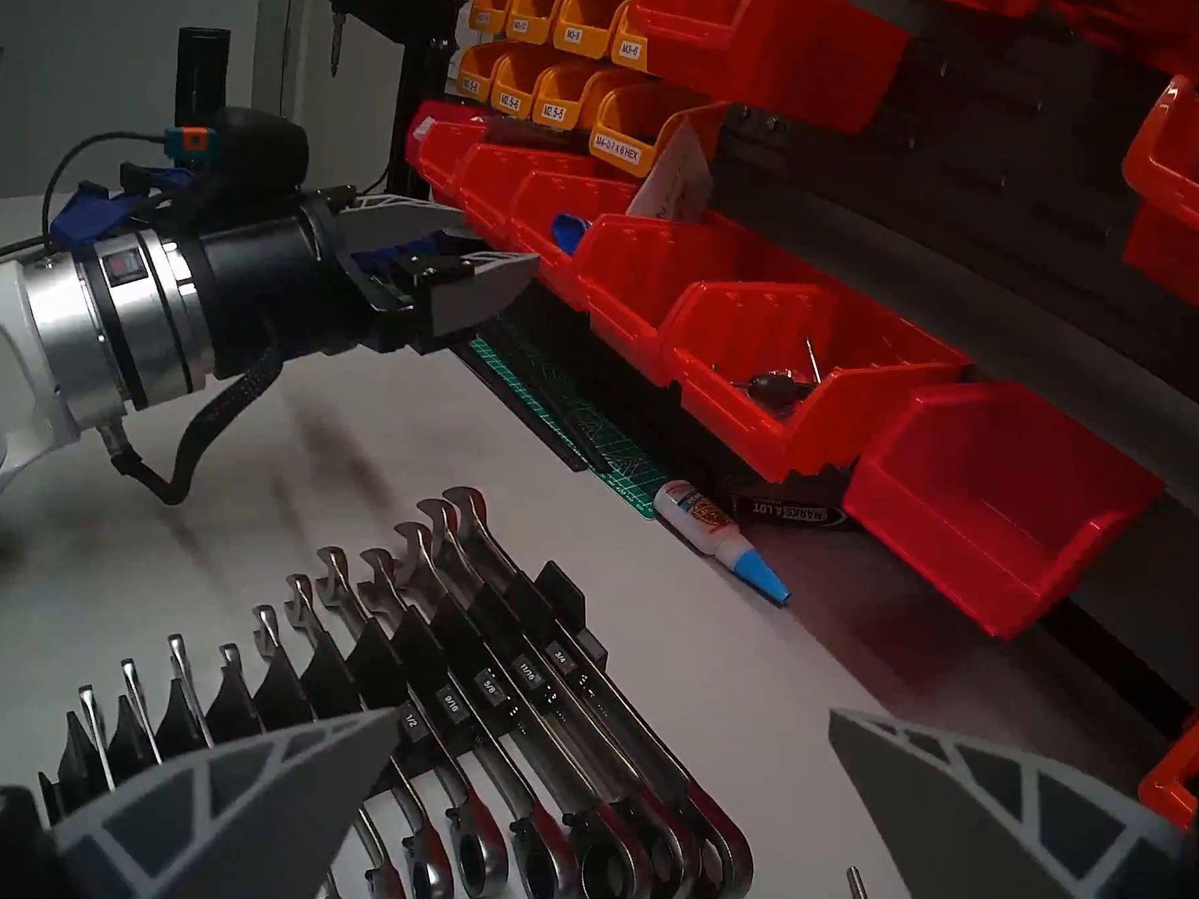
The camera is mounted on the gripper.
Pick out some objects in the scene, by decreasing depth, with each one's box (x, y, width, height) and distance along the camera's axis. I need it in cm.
1. yellow plastic bin: [456, 41, 57, 62], 68.5 cm
2. yellow plastic bin: [589, 80, 141, 97], 54.2 cm
3. red plastic bin: [510, 172, 128, 139], 47.0 cm
4. green cutting mat: [471, 337, 200, 181], 46.7 cm
5. red plastic bin: [664, 279, 303, 203], 41.9 cm
6. white glue bottle: [653, 480, 137, 126], 41.2 cm
7. red plastic bin: [845, 382, 317, 256], 36.8 cm

